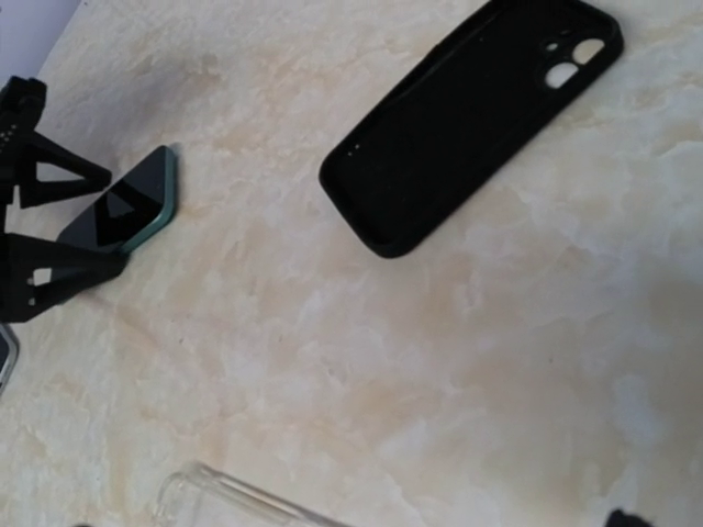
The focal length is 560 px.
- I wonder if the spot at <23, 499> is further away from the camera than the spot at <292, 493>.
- yes
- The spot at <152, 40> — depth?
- The camera is 51.0 centimeters from the spot at <152, 40>.
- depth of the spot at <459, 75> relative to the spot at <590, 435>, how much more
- Around 8.7 centimeters, I think.
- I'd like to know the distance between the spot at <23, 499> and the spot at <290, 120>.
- I'd say 32.0 centimeters.
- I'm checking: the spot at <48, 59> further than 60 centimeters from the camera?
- yes
